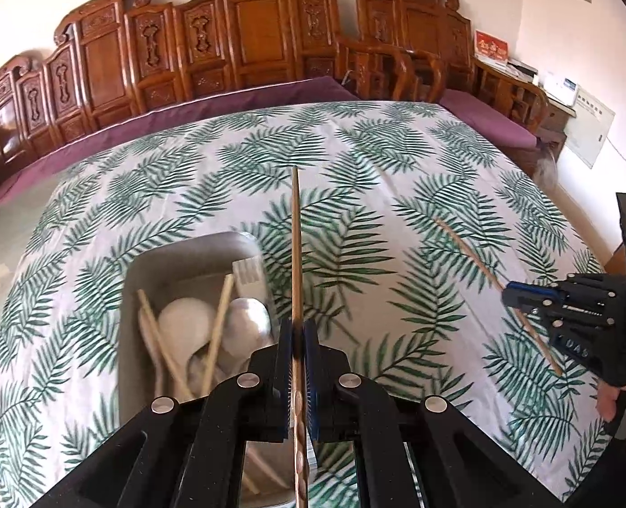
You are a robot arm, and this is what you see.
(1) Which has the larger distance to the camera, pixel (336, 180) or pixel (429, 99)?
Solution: pixel (429, 99)
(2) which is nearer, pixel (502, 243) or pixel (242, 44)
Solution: pixel (502, 243)
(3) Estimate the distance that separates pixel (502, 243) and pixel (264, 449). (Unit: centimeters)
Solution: 35.4
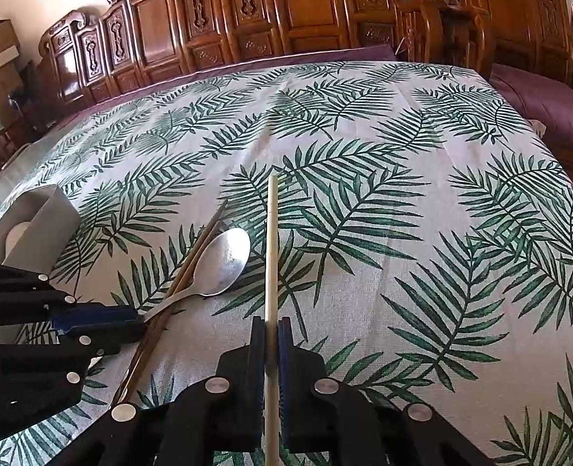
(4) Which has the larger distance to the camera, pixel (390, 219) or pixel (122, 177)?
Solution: pixel (122, 177)
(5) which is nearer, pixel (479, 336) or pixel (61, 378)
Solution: pixel (61, 378)
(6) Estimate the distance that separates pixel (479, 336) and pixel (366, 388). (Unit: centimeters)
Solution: 7.3
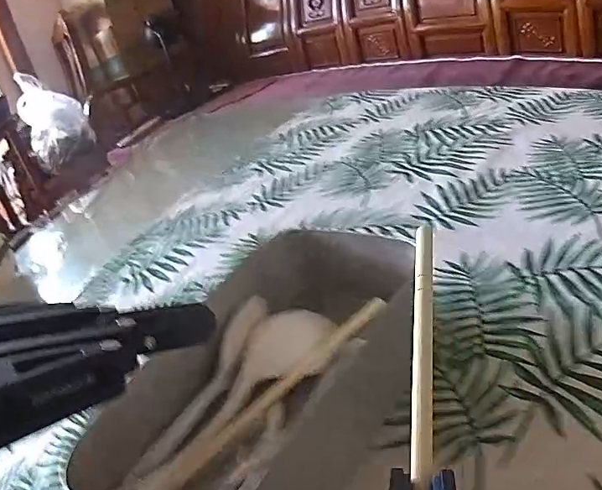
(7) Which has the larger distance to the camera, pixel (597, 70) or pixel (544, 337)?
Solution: pixel (597, 70)
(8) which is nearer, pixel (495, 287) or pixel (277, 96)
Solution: pixel (495, 287)
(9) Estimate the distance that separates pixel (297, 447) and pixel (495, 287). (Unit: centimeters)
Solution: 16.9
